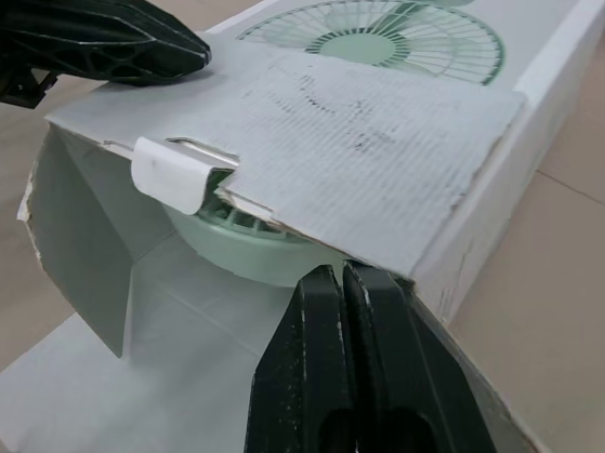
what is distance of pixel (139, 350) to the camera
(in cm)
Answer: Around 17.8 centimetres.
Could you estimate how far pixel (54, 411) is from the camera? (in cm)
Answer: The depth is 16.2 centimetres.
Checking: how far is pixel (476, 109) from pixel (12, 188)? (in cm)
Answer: About 25.9 centimetres, straight-line.
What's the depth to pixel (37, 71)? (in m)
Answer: Somewhere near 0.162 metres.
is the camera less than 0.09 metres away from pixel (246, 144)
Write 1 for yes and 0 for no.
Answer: 0
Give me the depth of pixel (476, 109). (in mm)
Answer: Close to 123 millimetres.
